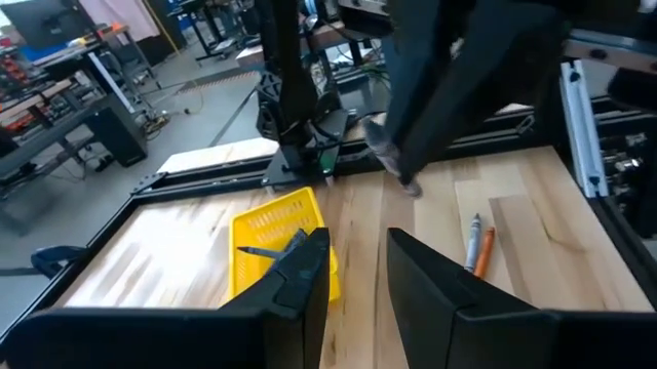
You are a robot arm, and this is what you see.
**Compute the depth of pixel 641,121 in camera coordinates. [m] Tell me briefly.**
Roughly 0.40 m.

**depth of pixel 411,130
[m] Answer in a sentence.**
It's roughly 0.15 m from the lens.

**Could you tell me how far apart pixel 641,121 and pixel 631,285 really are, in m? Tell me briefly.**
Straight line: 0.24 m.

